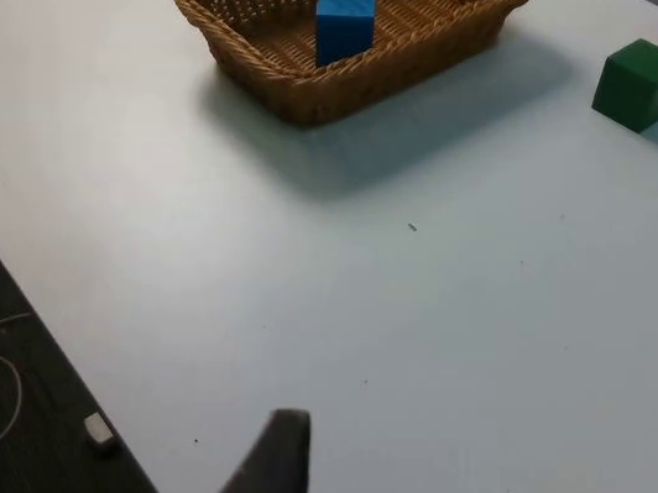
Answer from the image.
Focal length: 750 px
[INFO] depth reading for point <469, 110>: 66.1 centimeters.
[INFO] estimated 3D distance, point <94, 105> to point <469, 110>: 32.3 centimeters.
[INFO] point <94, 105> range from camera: 65.3 centimeters.
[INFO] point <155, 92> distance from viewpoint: 66.9 centimeters.
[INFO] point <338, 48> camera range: 66.0 centimeters.
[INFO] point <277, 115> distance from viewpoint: 64.6 centimeters.
